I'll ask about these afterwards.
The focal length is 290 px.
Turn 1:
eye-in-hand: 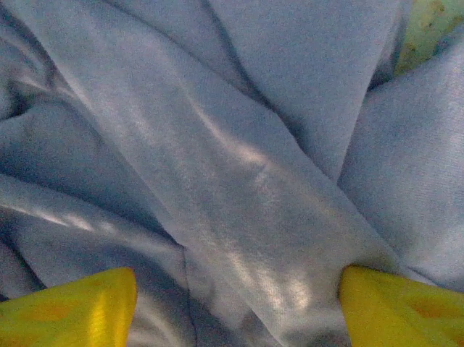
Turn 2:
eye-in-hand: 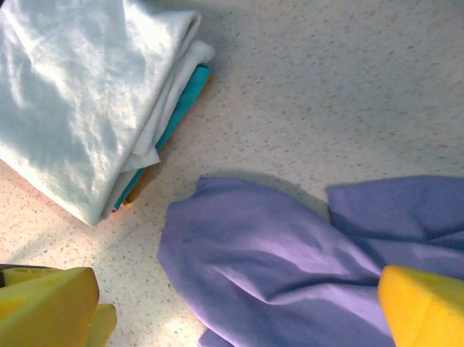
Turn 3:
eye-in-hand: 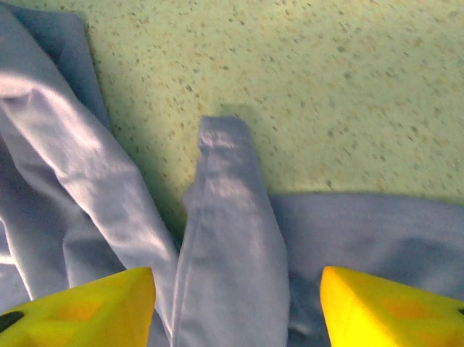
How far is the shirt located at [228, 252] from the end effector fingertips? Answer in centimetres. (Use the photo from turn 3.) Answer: Something like 6.6 centimeters.
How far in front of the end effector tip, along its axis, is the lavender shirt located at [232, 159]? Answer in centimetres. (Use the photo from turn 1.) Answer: 0.7 centimeters more.
